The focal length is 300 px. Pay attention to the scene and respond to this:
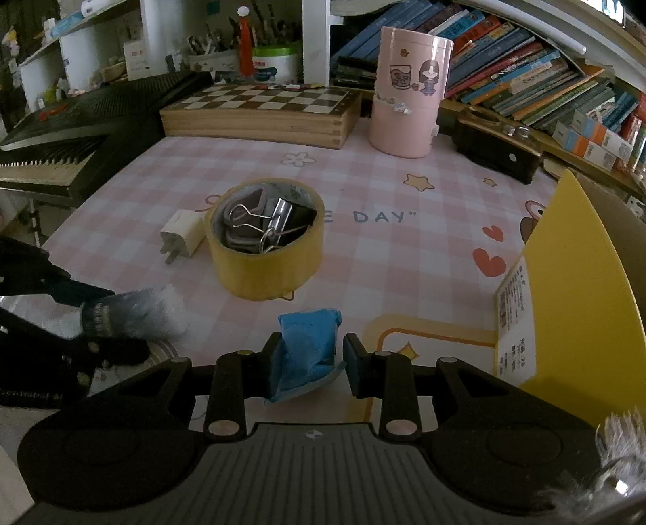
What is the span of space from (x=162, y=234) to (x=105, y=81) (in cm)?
84.9

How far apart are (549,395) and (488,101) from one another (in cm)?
54.2

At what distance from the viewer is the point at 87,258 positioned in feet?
0.77

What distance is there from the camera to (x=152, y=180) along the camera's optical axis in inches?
12.73

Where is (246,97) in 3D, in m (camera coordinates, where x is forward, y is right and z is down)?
(0.390, -0.097, -0.253)

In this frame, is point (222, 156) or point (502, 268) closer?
point (502, 268)

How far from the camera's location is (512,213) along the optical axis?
0.28 m

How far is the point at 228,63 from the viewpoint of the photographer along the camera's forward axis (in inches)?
22.70

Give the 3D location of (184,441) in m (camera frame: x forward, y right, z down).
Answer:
(0.048, -0.025, 0.034)

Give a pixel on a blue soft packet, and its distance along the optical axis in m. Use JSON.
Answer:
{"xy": [307, 343], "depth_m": 0.134}

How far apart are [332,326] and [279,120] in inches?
12.03

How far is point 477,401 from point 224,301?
179 millimetres

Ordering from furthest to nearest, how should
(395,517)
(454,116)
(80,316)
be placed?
(454,116), (80,316), (395,517)

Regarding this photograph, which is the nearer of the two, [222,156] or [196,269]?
[196,269]

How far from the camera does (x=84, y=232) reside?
26.3cm

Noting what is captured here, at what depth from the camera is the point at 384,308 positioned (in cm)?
20.4

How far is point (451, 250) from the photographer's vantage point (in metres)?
0.24

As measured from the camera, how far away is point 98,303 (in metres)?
0.15
